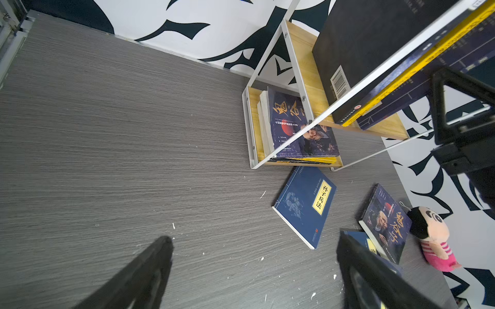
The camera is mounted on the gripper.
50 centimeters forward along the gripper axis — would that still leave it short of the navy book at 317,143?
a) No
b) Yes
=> a) No
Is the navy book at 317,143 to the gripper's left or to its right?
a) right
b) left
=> a) right
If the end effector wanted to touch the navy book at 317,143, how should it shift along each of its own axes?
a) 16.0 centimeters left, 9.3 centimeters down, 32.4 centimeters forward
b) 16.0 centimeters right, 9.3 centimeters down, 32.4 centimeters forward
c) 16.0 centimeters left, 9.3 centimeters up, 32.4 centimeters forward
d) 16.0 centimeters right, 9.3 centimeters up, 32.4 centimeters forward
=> b) 16.0 centimeters right, 9.3 centimeters down, 32.4 centimeters forward
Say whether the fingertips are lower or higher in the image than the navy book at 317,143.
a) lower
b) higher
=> a) lower
